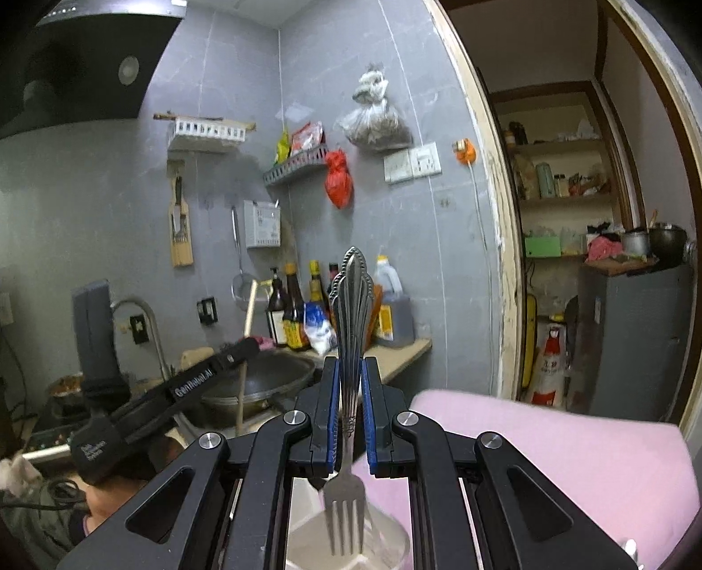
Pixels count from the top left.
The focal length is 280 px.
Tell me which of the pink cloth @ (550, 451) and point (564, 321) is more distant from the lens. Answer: point (564, 321)
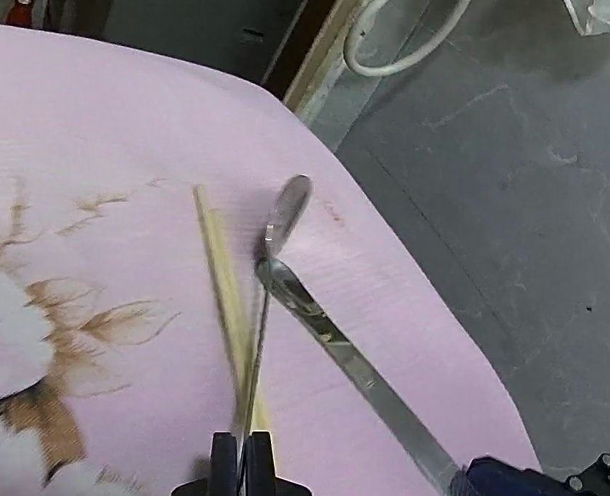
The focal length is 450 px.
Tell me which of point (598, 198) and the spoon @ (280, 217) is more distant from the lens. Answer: point (598, 198)
